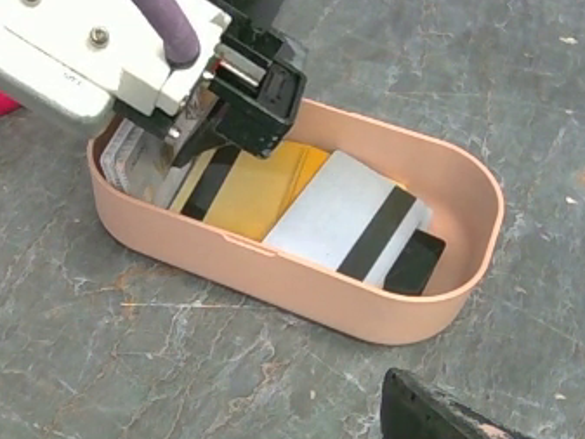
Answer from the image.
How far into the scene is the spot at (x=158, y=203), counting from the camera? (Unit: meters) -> 0.365
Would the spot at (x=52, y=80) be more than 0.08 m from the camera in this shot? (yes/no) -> yes
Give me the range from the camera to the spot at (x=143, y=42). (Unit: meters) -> 0.196
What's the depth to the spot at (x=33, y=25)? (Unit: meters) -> 0.189
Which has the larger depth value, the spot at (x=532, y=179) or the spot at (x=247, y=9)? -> spot at (x=532, y=179)
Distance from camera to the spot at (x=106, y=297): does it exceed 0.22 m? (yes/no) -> yes
